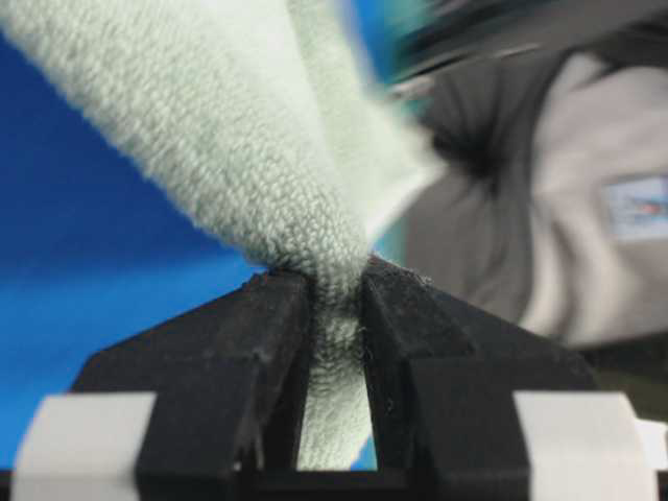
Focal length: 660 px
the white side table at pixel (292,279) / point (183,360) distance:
not found
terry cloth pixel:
(261,136)
